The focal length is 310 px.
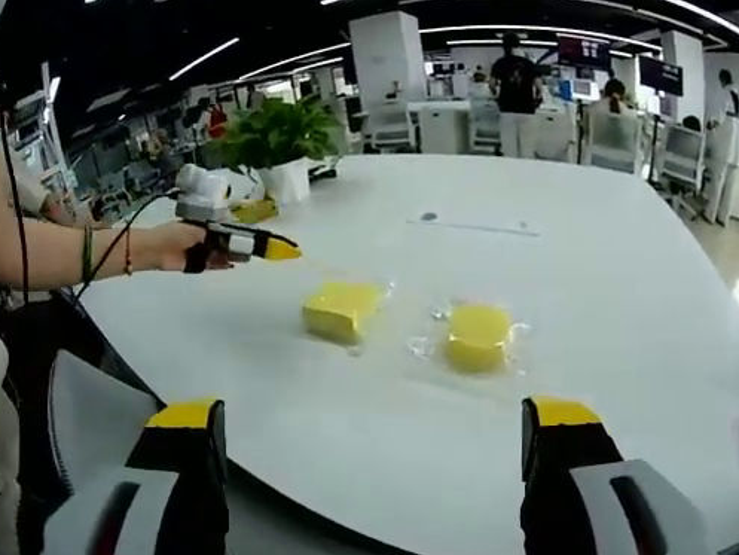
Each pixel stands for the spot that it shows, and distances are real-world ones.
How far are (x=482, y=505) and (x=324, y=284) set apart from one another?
35.6cm

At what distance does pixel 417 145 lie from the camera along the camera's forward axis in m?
3.237

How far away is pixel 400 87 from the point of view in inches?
194.10

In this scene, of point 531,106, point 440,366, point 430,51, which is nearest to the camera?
point 440,366

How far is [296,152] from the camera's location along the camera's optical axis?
82.4 cm

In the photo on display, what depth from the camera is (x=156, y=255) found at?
0.348 metres

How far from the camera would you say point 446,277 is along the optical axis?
497mm

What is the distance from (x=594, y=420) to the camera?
0.249 feet

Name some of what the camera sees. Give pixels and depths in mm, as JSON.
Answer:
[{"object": "potted plant", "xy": [278, 134], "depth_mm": 742}, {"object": "squarish block", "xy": [342, 310], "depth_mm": 405}]

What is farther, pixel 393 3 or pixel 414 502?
pixel 393 3

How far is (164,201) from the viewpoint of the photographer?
1.391 m

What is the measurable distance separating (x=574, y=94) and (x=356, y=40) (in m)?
4.181

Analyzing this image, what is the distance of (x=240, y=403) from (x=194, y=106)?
6.238 metres

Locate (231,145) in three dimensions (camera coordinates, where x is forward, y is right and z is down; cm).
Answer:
(77.2, -39.4, -37.2)

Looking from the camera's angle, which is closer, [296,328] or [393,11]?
[296,328]

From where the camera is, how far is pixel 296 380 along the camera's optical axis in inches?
14.54

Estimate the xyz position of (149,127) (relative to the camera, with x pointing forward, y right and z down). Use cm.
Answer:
(434.8, -418.1, -278.9)

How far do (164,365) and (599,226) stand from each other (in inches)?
34.73
